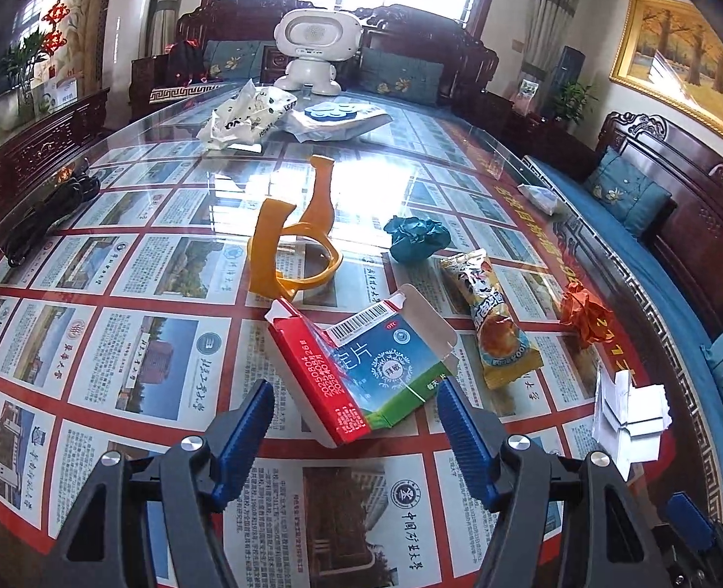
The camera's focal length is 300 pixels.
Going straight from the spot at pixel [553, 400] to the snack wrapper at [494, 317] covers 8 cm.
Seen from the camera, of the crumpled red paper ball at [586, 313] and the spot at pixel [480, 174] the further one is the spot at pixel [480, 174].
The vector from the crumpled teal paper ball at [416, 237] to the opened medicine box at [360, 366] has a length of 10 cm.
The depth of the snack wrapper at [494, 317] is 18 cm.
Relative to the camera, the spot at pixel [553, 400] sits at a depth of 17 cm.
The opened medicine box at [360, 366] is at a depth of 16 cm.
In camera coordinates, the spot at pixel [386, 74] has a depth of 149 cm.
The image puts the crumpled teal paper ball at [416, 237] at a depth of 21 cm.
